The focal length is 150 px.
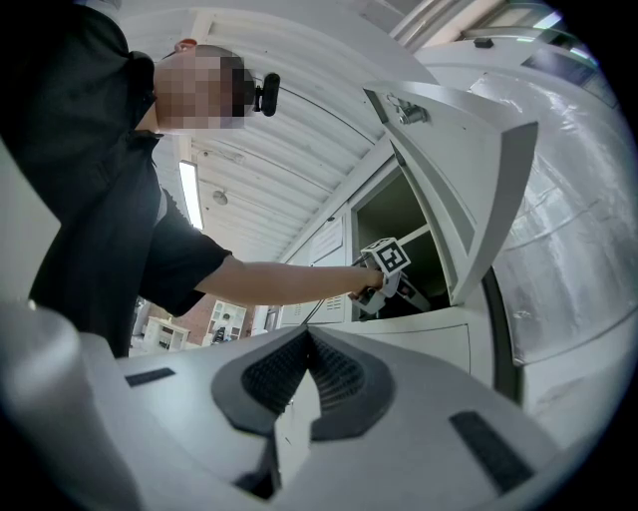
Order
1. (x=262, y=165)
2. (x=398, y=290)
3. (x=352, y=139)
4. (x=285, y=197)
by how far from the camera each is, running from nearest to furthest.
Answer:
(x=398, y=290) → (x=352, y=139) → (x=262, y=165) → (x=285, y=197)

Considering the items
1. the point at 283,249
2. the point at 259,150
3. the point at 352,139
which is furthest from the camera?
the point at 283,249

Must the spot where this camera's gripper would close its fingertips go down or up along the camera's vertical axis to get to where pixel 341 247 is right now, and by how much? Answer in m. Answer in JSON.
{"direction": "up", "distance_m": 0.079}

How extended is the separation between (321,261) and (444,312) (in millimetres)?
488

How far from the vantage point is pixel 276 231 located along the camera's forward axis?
251.2cm

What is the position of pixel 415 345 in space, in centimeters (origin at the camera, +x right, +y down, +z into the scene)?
(17.3, 16.0, 21.0)

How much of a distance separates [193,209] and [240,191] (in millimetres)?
671

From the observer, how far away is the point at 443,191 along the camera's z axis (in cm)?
13.9

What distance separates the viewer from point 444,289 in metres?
0.482

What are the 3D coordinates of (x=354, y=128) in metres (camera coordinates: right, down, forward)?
(0.358, -1.156, 1.130)

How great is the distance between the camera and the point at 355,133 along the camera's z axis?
1.169 metres

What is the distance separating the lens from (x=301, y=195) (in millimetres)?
1864

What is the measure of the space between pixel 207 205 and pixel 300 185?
1.555 metres

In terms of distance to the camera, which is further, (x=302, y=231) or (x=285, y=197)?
(x=302, y=231)

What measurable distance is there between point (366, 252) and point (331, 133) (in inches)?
56.41

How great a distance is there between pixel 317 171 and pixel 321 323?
1.585m

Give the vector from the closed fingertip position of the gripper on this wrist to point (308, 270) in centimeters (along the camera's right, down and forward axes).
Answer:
(-0.7, -1.9, 19.1)

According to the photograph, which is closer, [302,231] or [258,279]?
[258,279]

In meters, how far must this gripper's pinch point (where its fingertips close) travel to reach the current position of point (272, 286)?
0.176

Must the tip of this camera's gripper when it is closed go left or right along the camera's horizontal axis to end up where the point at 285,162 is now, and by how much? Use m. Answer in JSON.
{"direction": "left", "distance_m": 0.321}

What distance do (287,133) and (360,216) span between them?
1.288 meters

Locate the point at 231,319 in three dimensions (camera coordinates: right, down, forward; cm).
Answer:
(-244.2, 192.6, 387.7)

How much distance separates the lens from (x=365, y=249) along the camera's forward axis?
1.111ft

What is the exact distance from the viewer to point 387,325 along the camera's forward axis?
277mm

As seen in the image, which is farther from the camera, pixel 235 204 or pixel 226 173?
pixel 235 204

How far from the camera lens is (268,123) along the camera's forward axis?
113.7 cm

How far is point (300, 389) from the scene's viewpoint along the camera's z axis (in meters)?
0.418
